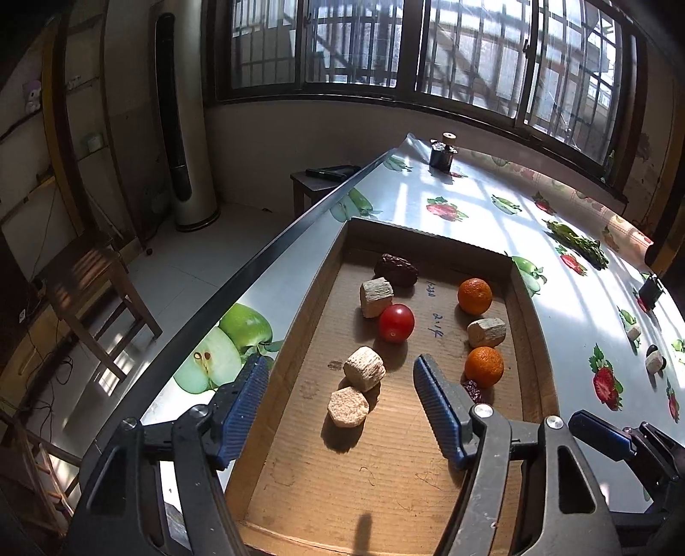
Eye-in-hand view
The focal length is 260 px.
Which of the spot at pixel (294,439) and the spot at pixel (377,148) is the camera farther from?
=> The spot at pixel (377,148).
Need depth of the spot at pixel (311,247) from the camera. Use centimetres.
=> 27.4 cm.
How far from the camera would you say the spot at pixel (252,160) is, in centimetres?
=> 153.2 cm.
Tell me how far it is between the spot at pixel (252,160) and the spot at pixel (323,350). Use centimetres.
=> 170.3 cm.
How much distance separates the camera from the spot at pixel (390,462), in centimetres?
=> 14.4 cm.
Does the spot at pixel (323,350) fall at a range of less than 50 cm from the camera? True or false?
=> True.
